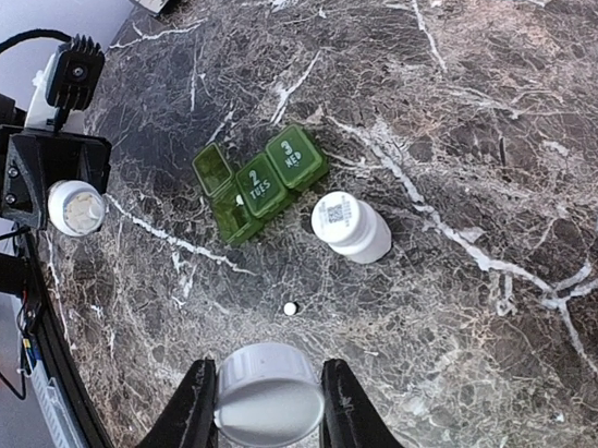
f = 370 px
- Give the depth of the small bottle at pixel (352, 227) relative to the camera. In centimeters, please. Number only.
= 16.7
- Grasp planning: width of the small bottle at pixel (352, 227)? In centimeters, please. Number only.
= 2.9
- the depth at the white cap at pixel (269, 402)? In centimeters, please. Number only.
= 8.0
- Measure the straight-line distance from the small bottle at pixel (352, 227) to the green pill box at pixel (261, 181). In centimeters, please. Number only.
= 9.0
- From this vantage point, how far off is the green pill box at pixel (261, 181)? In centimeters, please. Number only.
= 24.4
